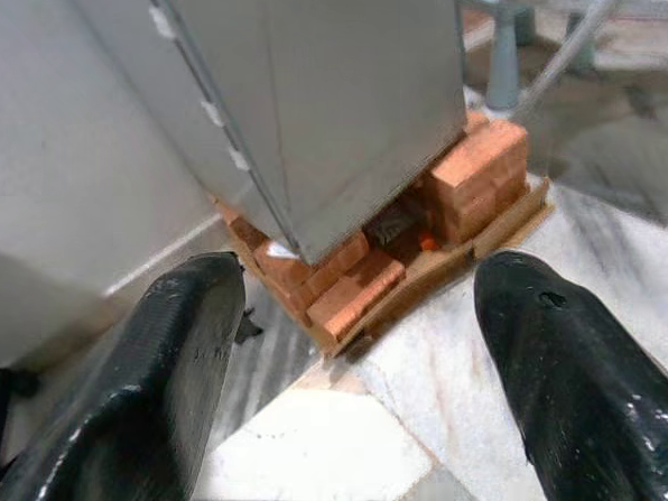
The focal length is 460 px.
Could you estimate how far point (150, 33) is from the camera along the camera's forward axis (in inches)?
21.94

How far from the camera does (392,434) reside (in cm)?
82.4

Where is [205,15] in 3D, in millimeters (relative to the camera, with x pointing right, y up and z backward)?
(-148, 271, -524)

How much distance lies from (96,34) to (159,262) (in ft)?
1.868

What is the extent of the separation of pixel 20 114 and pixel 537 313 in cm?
106.8

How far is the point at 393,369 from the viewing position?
89.7 centimetres

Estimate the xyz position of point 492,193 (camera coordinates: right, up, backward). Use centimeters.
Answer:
(32.9, 11.9, -95.2)

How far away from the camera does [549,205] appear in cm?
103.3

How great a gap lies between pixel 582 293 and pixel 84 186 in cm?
112.5

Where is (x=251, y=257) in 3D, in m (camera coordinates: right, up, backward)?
(-0.200, -0.016, -1.113)

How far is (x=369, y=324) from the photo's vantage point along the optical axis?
0.938 meters

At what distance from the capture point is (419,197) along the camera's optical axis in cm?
101.4

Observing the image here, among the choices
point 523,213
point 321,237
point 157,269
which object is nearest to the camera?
point 321,237

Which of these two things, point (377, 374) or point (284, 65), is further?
point (377, 374)

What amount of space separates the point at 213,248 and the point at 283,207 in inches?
24.27

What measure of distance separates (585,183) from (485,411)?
23.13 inches

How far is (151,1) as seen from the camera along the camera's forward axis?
0.489 meters

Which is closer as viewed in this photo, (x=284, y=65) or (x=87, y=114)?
(x=284, y=65)

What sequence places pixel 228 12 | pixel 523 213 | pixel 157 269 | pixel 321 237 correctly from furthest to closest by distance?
pixel 157 269 → pixel 523 213 → pixel 321 237 → pixel 228 12

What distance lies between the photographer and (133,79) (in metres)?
0.875

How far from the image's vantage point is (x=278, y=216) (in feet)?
2.442

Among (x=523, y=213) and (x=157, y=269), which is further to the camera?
(x=157, y=269)

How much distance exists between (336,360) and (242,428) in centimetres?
23.1
